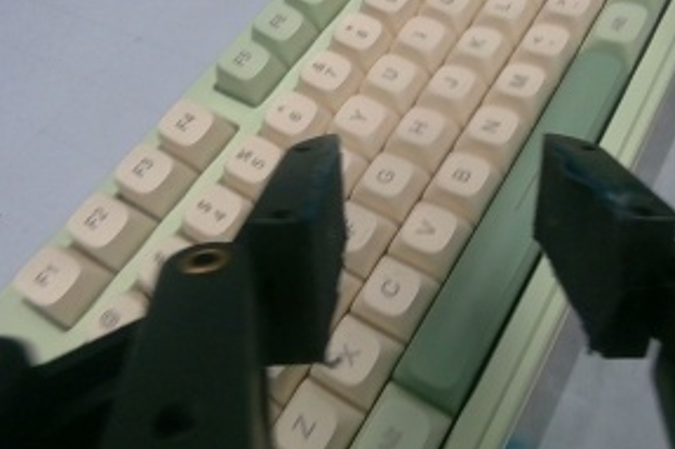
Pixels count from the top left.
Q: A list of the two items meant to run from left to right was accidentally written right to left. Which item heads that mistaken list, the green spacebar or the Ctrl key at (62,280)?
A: The green spacebar.
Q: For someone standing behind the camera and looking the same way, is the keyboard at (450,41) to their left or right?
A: Right.
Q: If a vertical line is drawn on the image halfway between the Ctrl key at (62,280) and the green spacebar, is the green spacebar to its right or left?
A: Right.
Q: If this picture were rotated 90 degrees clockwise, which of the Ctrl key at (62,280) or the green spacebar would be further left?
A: The green spacebar.
